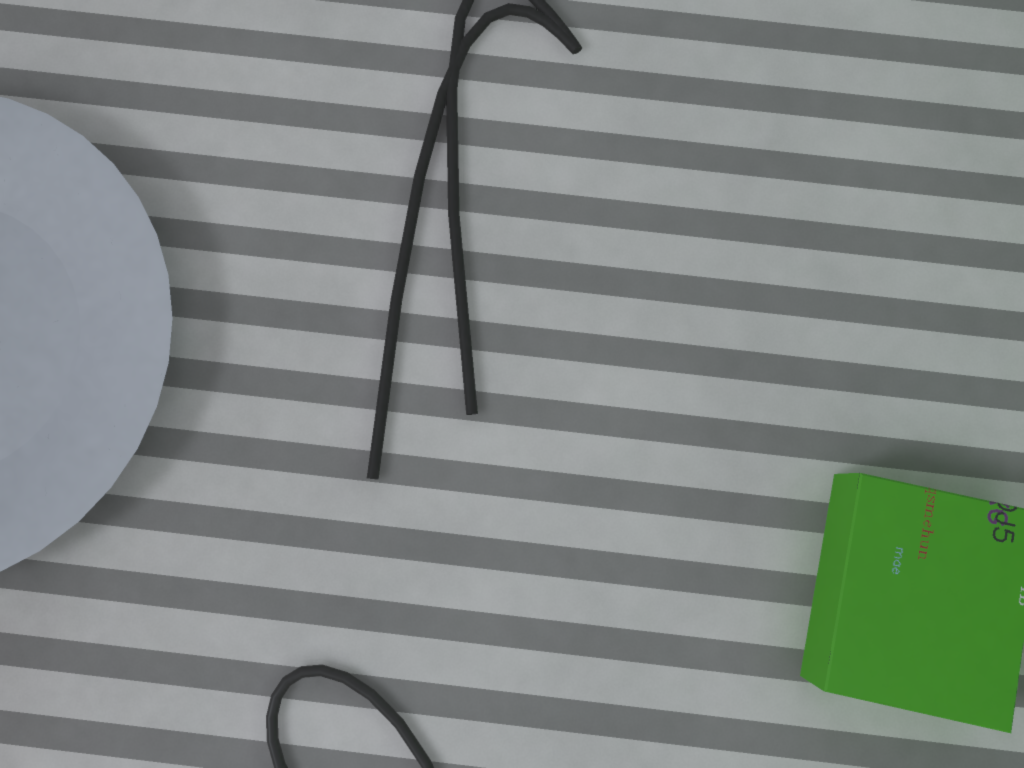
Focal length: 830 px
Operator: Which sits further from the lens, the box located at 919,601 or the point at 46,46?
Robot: the point at 46,46
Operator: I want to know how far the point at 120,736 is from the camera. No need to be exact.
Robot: 34 cm
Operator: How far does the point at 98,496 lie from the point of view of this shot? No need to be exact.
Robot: 33 cm
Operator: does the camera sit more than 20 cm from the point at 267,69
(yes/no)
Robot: yes
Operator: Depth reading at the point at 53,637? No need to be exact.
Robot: 35 cm
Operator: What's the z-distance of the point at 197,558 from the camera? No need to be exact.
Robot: 35 cm
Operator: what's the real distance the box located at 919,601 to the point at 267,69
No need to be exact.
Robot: 35 cm
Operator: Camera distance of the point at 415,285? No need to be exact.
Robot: 36 cm
